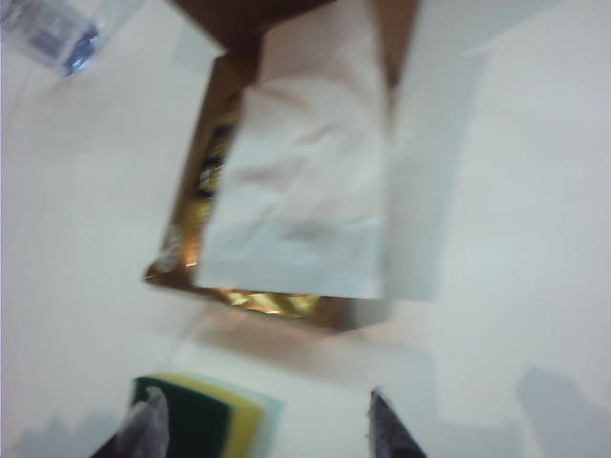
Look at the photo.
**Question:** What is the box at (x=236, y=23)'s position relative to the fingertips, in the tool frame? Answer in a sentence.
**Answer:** Seen from the gripper's frame, the fingertips reach the box at (x=236, y=23) by moving 34 mm to the left, 54 mm up and 187 mm forward.

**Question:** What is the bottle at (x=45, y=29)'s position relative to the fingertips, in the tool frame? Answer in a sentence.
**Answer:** Seen from the gripper's frame, the fingertips reach the bottle at (x=45, y=29) by moving 245 mm to the left, 28 mm up and 372 mm forward.

